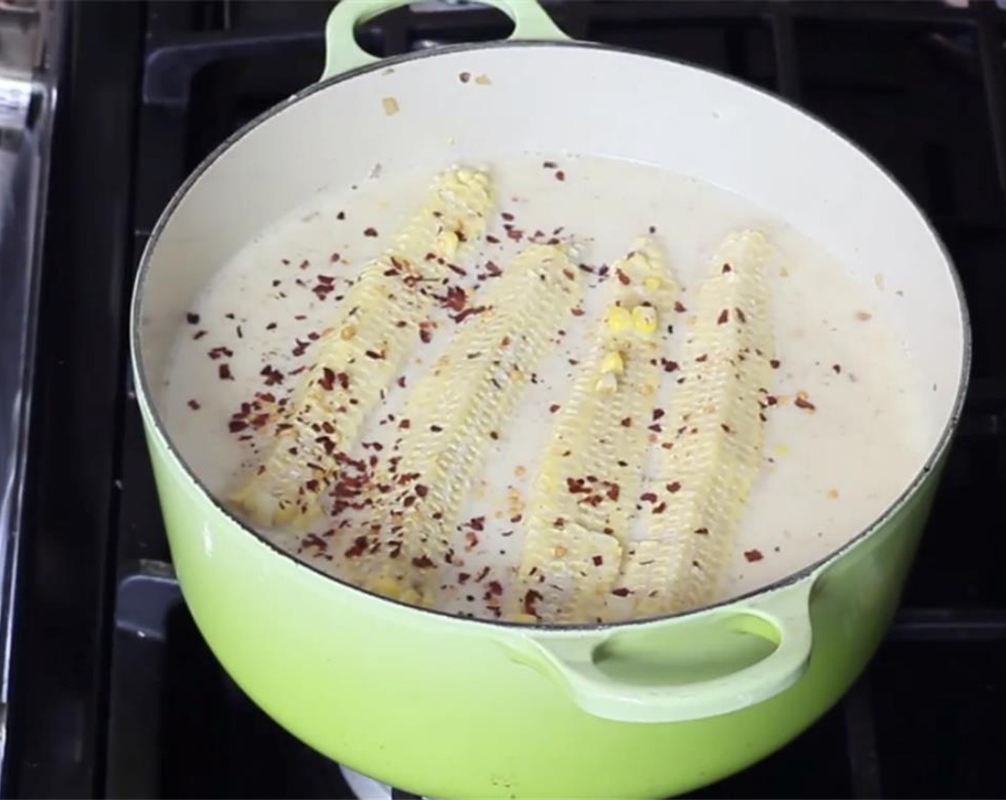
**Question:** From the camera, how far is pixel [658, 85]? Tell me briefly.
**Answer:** I'd estimate 89.7 cm.

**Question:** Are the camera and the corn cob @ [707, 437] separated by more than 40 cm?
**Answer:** yep

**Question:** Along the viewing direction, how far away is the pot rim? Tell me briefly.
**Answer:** That's 68.5 cm.

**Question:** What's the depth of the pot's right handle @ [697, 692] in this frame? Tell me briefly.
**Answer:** Maybe 68.0 cm.

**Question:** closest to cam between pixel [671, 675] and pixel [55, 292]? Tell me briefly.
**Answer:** The closer one is pixel [671, 675].

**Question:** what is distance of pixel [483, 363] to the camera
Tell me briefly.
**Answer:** Pixel [483, 363] sits about 84.5 cm away.

